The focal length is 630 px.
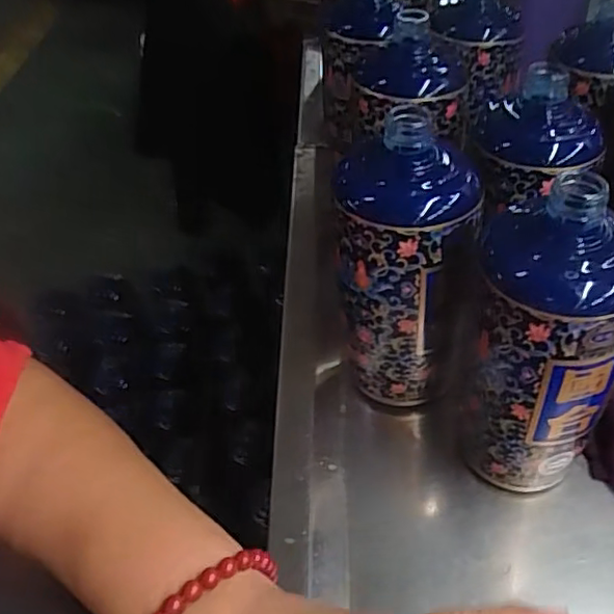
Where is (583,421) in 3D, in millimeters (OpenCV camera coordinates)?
(144, 59, 308)

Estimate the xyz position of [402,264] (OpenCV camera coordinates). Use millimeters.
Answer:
(51, -22, 325)

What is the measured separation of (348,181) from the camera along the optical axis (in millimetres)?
347

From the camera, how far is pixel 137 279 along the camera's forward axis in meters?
1.259

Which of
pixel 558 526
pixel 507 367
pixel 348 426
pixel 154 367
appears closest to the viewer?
pixel 507 367

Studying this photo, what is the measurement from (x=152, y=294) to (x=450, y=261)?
37.82 inches

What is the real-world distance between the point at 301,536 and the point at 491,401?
0.430 ft

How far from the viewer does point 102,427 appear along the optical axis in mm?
337

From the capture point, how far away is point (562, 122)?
34.8cm

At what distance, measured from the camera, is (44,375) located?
1.199 ft

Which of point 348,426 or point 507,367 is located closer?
point 507,367

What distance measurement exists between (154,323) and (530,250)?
37.80 inches

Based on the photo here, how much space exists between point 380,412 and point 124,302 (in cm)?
88.9

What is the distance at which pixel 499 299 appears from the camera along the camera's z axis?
274mm

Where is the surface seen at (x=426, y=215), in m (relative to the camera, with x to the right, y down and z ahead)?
(0.063, -0.047, 0.318)

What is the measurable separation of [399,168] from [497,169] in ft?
0.248

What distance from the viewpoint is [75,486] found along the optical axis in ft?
0.976

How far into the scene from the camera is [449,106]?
0.419m

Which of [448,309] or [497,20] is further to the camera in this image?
[497,20]

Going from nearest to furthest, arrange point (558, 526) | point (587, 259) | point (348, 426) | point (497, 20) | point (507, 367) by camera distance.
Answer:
point (587, 259) → point (507, 367) → point (558, 526) → point (348, 426) → point (497, 20)

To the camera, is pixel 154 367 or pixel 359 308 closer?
pixel 359 308

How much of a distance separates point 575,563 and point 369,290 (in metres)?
0.192

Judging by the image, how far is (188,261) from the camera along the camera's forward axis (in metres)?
1.323
